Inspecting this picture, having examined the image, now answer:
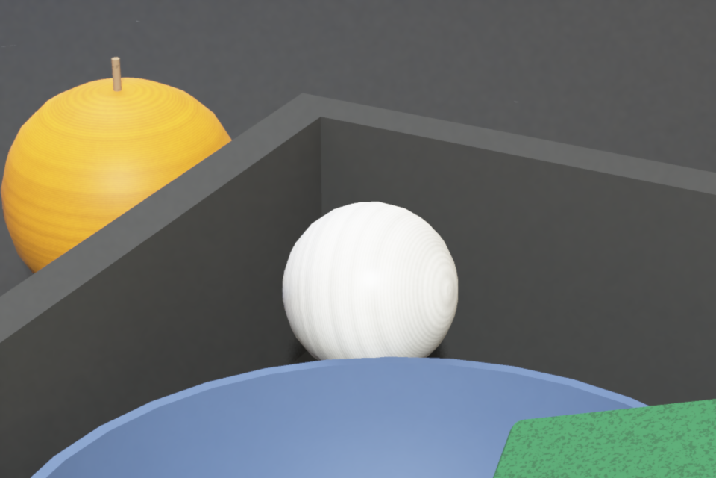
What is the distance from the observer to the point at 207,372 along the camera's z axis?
511mm

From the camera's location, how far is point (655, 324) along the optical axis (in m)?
0.516

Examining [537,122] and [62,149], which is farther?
[537,122]

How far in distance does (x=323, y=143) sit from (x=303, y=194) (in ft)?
0.053

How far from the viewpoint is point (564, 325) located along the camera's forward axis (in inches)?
20.86

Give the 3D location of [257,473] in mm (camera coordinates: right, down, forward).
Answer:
(-23, 55, 438)

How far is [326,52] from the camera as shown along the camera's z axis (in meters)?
0.803

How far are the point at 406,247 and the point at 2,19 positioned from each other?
447 mm

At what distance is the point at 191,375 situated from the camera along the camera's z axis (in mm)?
504

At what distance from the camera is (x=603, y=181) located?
0.506 m

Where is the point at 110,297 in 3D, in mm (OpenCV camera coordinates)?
(-61, 14, 460)

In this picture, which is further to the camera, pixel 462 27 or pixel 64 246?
pixel 462 27

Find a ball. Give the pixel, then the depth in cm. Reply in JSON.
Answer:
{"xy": [370, 284], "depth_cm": 43.7}

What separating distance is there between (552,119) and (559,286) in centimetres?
21.9

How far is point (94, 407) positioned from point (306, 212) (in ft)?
0.356

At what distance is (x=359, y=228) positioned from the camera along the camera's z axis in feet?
1.455

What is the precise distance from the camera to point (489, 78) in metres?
0.774

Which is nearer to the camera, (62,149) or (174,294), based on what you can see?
(174,294)
